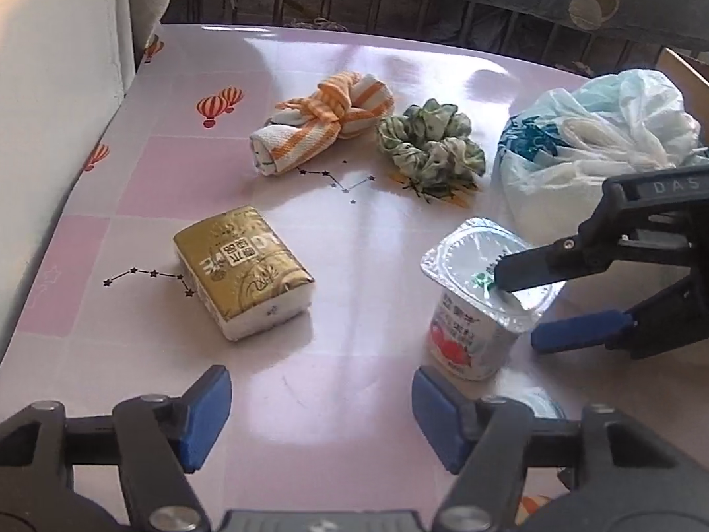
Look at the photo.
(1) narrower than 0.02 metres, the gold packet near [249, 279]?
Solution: No
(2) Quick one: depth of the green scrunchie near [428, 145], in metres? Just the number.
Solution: 0.372
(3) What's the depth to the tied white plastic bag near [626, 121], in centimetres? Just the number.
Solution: 30.8
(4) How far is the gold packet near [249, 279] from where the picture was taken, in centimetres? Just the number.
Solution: 26.5
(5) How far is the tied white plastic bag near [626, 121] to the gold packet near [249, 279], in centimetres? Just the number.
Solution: 29.5
